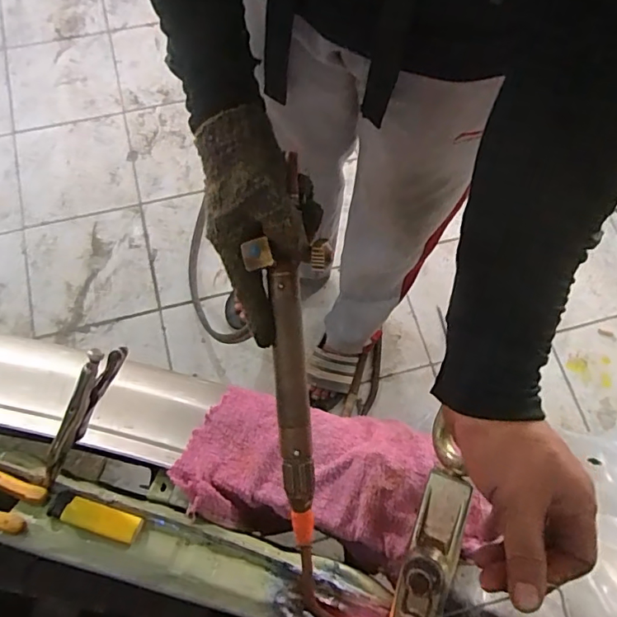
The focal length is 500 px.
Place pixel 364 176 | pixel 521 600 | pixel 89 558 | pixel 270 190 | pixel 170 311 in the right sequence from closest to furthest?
pixel 521 600, pixel 270 190, pixel 89 558, pixel 364 176, pixel 170 311

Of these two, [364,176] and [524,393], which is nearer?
[524,393]

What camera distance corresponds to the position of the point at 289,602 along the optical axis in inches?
16.85

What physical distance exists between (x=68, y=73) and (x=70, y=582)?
1.517 metres

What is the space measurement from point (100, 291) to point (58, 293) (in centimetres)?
10.6

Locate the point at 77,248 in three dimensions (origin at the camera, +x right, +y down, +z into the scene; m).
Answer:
(-0.621, -0.160, 1.345)

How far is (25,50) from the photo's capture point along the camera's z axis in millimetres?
1586

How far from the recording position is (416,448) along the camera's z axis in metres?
0.506

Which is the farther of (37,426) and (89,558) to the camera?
(37,426)

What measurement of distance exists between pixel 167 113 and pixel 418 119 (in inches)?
44.98

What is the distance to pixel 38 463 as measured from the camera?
492 mm

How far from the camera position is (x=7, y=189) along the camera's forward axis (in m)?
1.423

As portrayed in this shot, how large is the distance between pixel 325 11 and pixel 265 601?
554mm

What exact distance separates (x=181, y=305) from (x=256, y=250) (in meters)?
0.947

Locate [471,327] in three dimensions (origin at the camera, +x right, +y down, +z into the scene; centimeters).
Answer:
(11.4, 1.4, 35.0)

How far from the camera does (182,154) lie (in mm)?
1442

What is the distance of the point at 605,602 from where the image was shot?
40.1 cm

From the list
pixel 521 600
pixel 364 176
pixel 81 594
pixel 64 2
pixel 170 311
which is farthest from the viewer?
pixel 64 2

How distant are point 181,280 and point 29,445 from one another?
0.527 m

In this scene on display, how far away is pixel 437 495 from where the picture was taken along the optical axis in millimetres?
408

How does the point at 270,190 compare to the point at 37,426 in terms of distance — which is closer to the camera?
the point at 270,190

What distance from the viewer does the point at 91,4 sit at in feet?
5.437

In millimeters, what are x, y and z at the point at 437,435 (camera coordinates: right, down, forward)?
(113, 112, 436)
